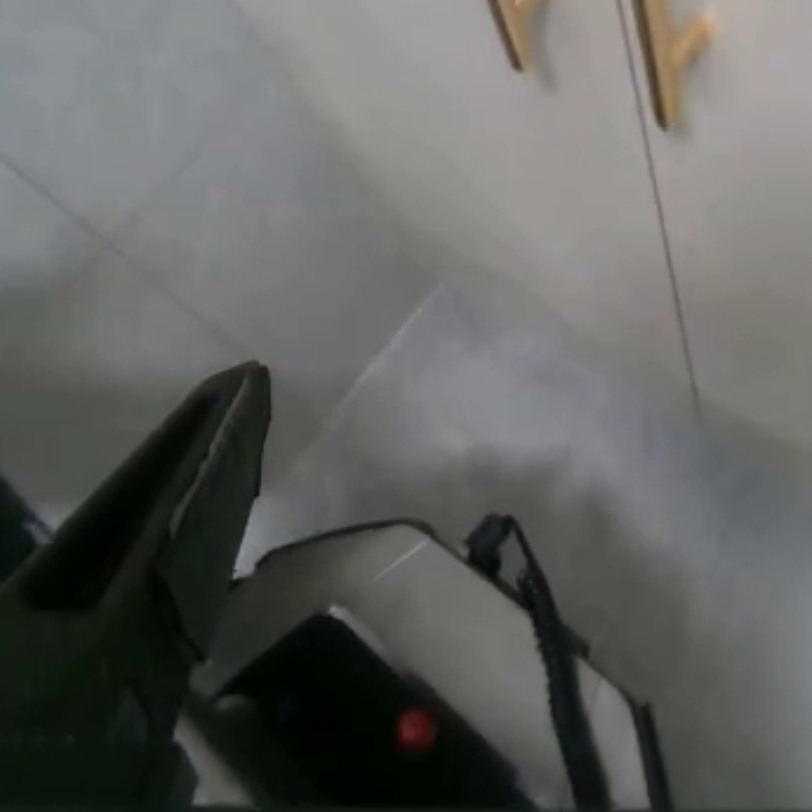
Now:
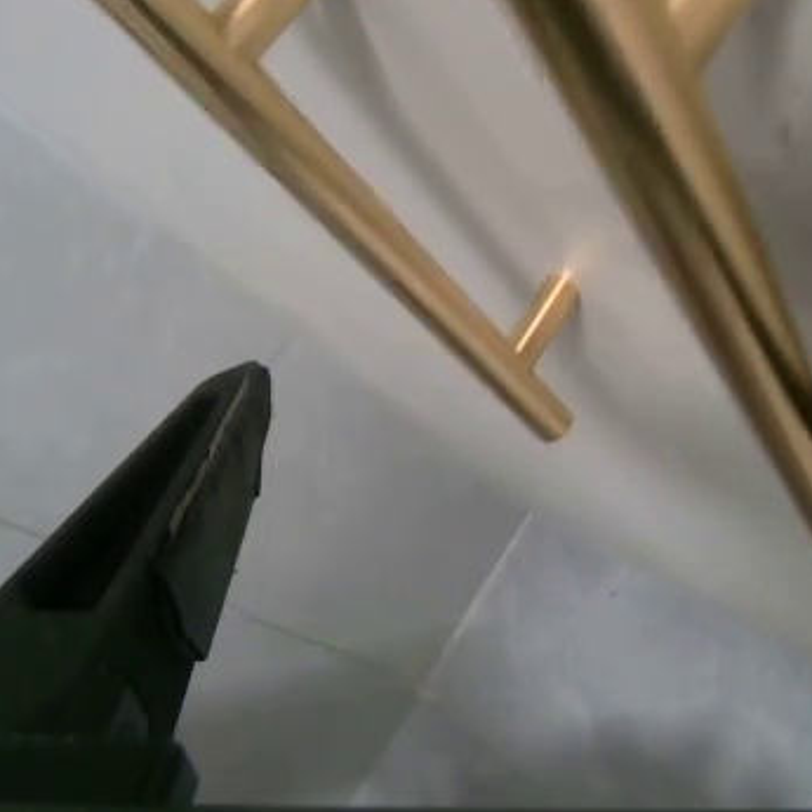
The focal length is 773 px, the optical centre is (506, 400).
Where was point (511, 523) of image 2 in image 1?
[421, 292]
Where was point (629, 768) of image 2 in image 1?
[491, 484]
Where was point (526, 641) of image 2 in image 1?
[419, 391]
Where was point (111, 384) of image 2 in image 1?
[133, 75]
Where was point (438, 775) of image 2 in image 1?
[332, 492]
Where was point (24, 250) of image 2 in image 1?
out of view
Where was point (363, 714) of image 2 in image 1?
[278, 430]
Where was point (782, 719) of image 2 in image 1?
[612, 449]
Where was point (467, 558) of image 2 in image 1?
[382, 313]
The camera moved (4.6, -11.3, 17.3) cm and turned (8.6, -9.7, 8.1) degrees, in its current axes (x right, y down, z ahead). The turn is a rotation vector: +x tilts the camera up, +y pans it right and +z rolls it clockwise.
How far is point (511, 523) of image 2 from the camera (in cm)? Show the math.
In image 1: (421, 292)
Lens distortion: small
Corrected for the turn = (421, 292) rotated by (-8.6, 9.7, -8.1) degrees = (546, 413)
Shift in y = 413 - 523 = -110 px
Pixels from centre = 413 - 400 = 13 px
Depth = (focal length * move down - pixels from centre * move ahead) / shift = (773 * (-11.3) - 13 * 17.3) / (-110) = (-8734.9 - 224.9) / (-110) = -8959.8 / (-110) = 81.5 cm
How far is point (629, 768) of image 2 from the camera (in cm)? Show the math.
In image 1: (491, 484)
Lens distortion: small
Corrected for the turn = (491, 484) rotated by (-8.6, 9.7, -8.1) degrees = (645, 598)
Shift in y = 598 - 768 = -170 px
Pixels from centre = 598 - 400 = 198 px
Depth = (focal length * move down - pixels from centre * move ahead) / shift = (773 * (-11.3) - 198 * 17.3) / (-170) = (-8734.9 - 3425.4) / (-170) = -12160.3 / (-170) = 71.5 cm
